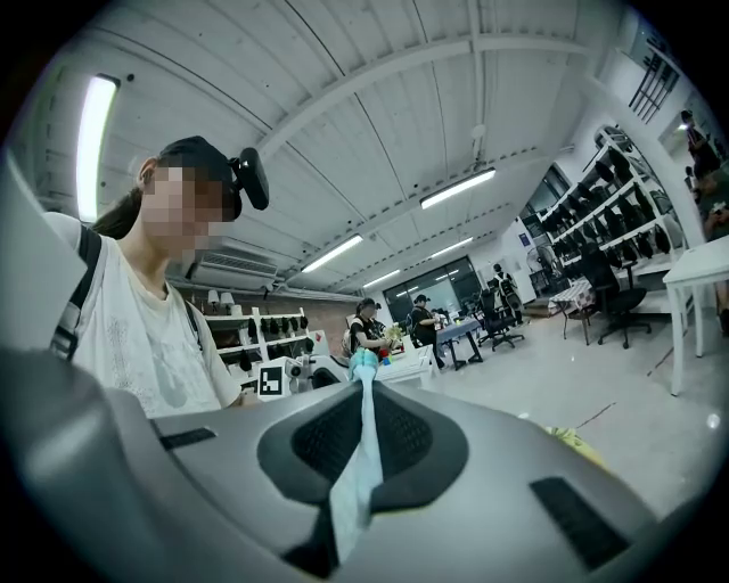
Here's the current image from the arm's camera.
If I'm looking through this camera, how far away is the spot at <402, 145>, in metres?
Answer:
1.571
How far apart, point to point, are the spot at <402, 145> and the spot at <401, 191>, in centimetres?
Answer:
81.5
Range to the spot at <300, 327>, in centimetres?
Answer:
307.5
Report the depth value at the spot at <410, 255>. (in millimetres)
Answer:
4584
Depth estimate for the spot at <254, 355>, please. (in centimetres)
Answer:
221.5
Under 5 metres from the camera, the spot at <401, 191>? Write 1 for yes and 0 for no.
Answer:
1
